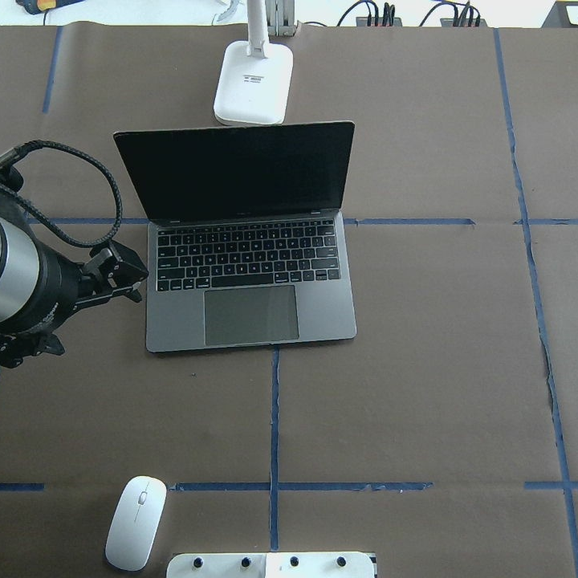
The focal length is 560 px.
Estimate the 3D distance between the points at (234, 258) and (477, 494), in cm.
48.0
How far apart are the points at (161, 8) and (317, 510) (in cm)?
104.8
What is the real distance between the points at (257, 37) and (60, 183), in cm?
40.9
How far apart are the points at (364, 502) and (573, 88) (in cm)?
79.4
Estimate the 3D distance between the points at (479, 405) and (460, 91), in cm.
54.8
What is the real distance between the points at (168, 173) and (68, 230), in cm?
18.3
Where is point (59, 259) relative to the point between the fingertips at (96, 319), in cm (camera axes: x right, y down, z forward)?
1.9, -5.3, -13.8
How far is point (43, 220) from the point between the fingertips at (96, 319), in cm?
19.2
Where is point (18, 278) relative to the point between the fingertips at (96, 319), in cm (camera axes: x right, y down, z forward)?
1.6, -3.8, -19.7
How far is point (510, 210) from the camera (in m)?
0.904
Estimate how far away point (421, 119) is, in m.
0.974
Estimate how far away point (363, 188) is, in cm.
92.5
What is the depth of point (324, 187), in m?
0.915
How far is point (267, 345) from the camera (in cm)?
82.3
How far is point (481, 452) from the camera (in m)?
0.774
